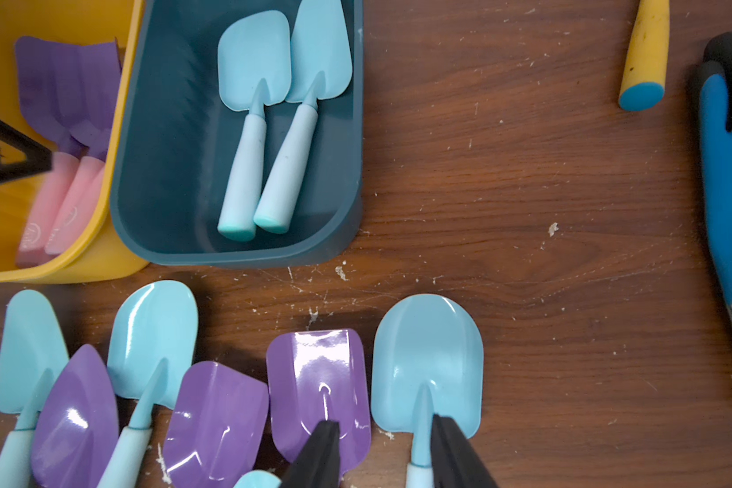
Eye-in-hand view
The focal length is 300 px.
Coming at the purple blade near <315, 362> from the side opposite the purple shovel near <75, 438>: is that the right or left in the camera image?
right
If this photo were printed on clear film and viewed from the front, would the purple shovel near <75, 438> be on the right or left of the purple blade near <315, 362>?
left
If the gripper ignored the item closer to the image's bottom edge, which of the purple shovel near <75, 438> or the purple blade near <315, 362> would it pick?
the purple blade
